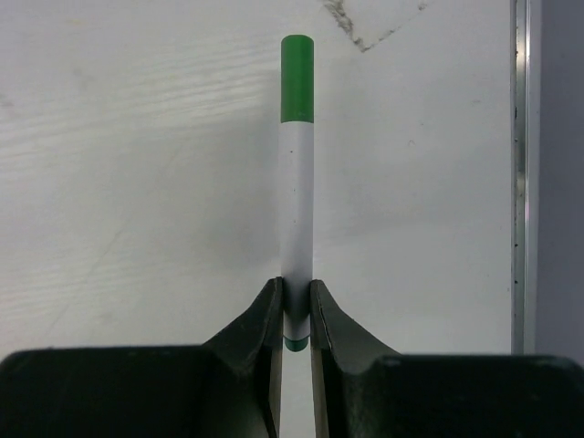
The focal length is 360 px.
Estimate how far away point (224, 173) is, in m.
0.191
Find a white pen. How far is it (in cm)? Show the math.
Position in the image: (297, 201)
Edge pixels: (296, 35), (296, 350)
Size in pixels = 350 - 35 = 315 px
Real size ≈ 11.7 cm
Depth = focal length · real size / size in pixels = 360 · 11.7 / 315 = 13.4 cm
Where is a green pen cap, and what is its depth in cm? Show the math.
Position in the image: (297, 78)
Edge pixels: (297, 35), (297, 120)
Size in pixels = 120 - 35 = 85 px
Real size ≈ 3.0 cm
Depth = focal length · real size / size in pixels = 360 · 3.0 / 85 = 12.7 cm
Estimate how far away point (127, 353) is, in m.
0.035
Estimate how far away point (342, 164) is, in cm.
20.0
